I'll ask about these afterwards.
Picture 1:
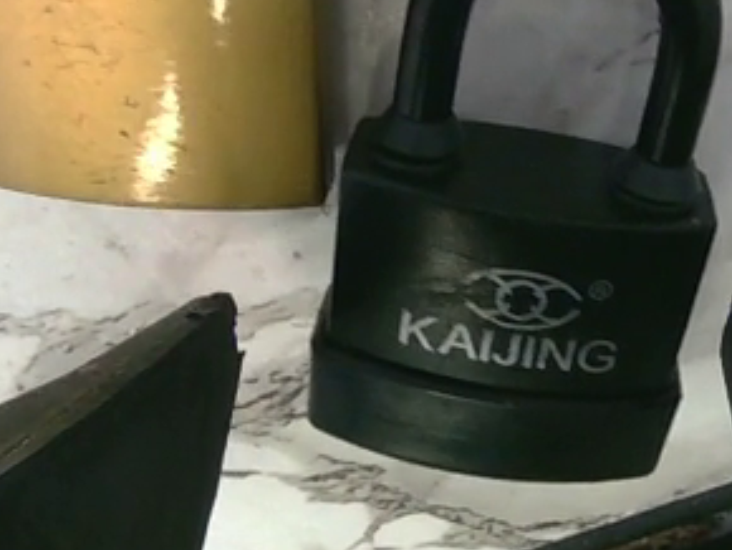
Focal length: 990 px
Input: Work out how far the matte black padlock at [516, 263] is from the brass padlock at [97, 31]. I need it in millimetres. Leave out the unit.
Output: 62
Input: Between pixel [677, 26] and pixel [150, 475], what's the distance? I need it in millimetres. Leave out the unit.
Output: 84
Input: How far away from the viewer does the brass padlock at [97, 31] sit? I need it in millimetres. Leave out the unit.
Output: 131
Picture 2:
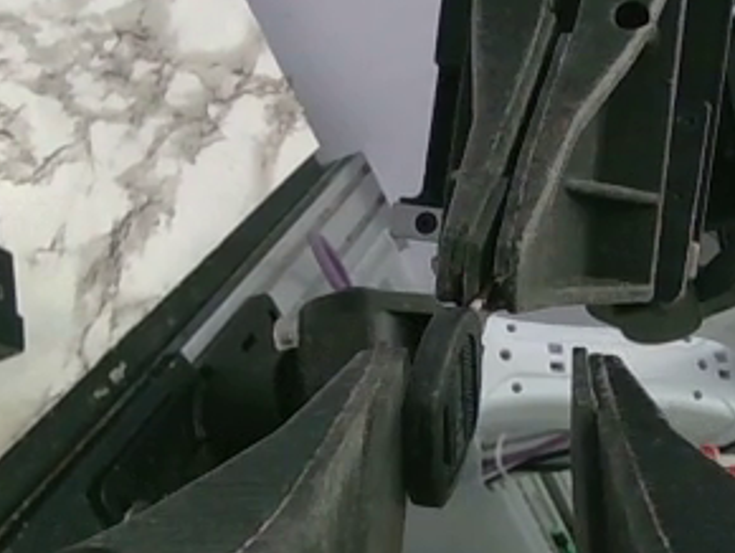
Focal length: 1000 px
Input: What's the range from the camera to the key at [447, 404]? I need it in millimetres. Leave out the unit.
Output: 141
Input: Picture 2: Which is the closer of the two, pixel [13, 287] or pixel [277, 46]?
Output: pixel [13, 287]
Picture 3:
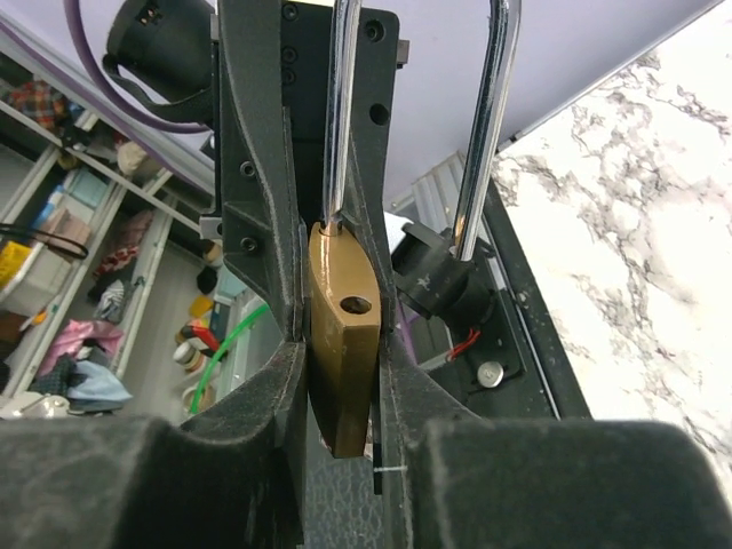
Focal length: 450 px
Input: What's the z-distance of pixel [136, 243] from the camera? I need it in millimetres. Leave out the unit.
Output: 2582
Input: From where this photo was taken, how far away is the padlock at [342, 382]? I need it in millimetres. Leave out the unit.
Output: 108
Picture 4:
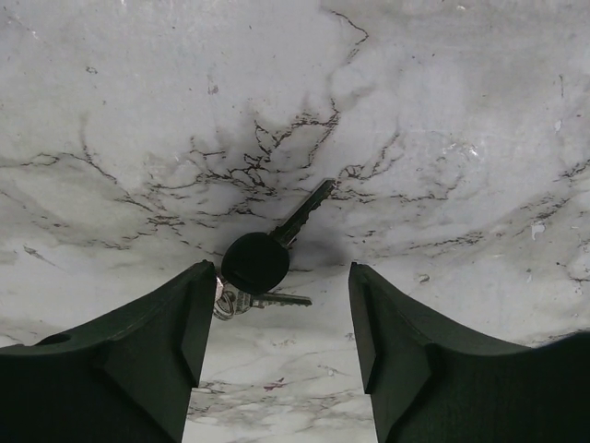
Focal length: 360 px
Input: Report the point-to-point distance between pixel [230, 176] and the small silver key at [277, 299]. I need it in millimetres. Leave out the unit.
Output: 64
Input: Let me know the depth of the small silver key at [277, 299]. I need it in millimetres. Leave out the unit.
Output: 171
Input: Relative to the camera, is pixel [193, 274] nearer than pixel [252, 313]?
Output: Yep.
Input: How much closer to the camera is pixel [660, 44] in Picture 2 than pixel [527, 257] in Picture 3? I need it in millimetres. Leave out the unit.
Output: 302
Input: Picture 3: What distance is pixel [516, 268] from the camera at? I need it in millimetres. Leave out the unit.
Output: 533
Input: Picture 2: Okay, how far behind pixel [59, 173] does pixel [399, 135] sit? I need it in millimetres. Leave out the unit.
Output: 262
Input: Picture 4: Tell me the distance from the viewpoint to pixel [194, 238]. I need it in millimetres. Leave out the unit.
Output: 155
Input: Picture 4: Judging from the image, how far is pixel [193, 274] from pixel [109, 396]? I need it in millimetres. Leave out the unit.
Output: 60
